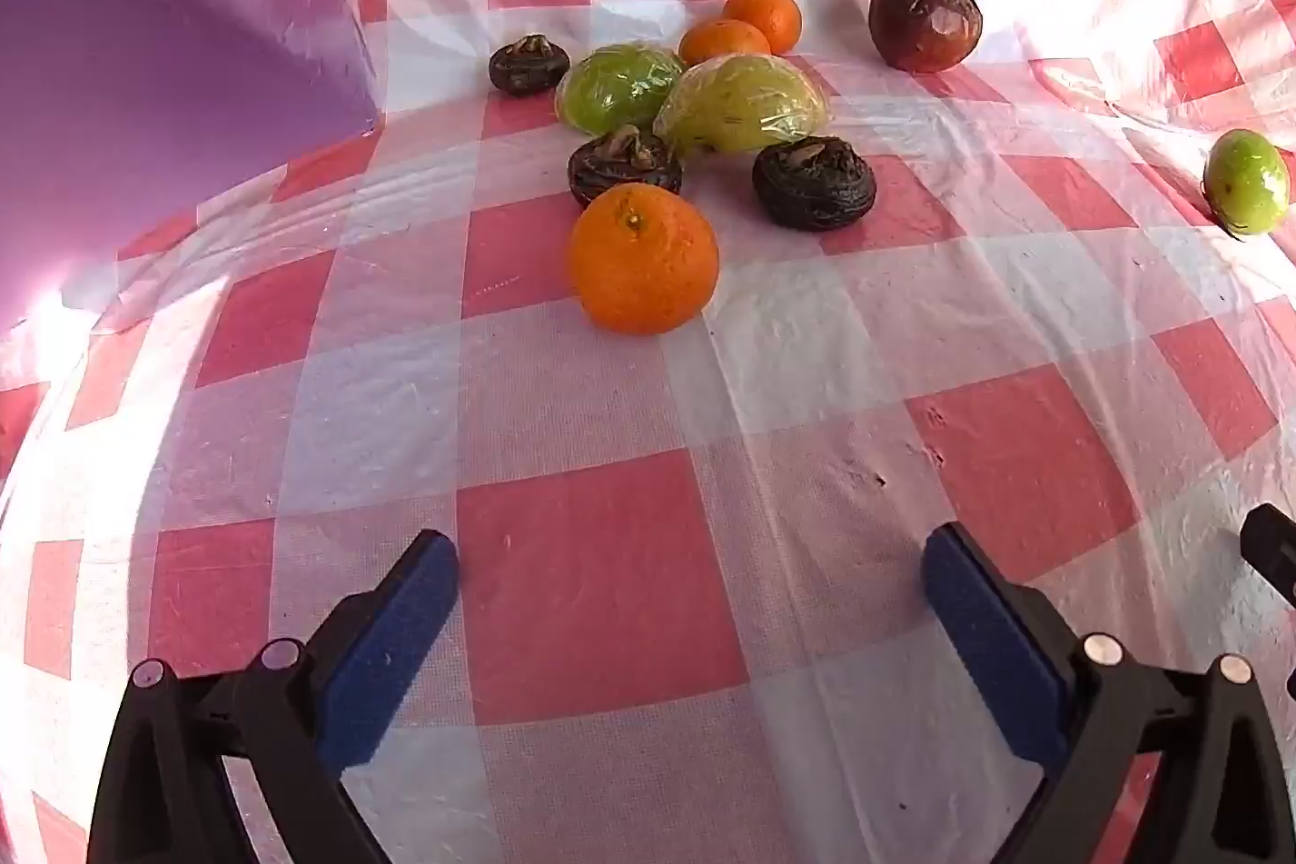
To have a horizontal scan of the image reach the orange at pixel column 640, row 250 before the red fruit at pixel column 923, row 8, should it begin at the right or left edge?
=> Left.
Which of the orange at pixel column 640, row 250 or the red fruit at pixel column 923, row 8 could the wrist camera touch with a longer straight move?
=> The red fruit.
If a person has spotted the orange at pixel column 640, row 250, is looking rightward in the picture the right advice for finding the red fruit at pixel column 923, row 8?
=> Yes.
